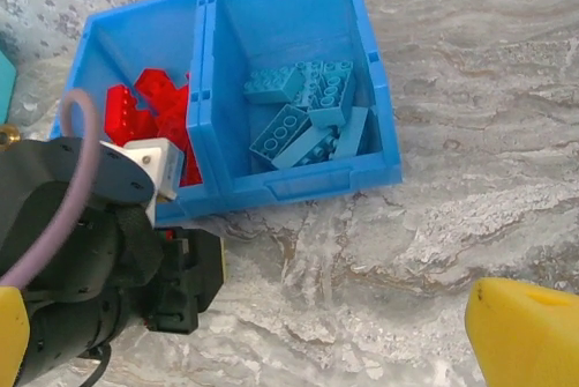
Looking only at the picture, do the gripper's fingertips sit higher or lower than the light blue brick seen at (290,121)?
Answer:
lower
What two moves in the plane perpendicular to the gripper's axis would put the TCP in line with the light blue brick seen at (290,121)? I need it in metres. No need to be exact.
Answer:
right by 0.05 m, down by 0.11 m
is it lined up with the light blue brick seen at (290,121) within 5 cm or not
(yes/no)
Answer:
no
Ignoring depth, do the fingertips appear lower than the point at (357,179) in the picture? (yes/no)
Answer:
yes
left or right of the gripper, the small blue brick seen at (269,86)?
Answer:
right
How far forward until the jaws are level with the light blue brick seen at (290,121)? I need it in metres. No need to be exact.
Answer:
0.35 m
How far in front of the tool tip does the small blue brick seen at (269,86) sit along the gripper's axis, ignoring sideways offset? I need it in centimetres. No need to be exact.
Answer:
38 cm
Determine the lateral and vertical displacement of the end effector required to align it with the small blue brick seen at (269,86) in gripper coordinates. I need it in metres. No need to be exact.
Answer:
right by 0.03 m, down by 0.08 m
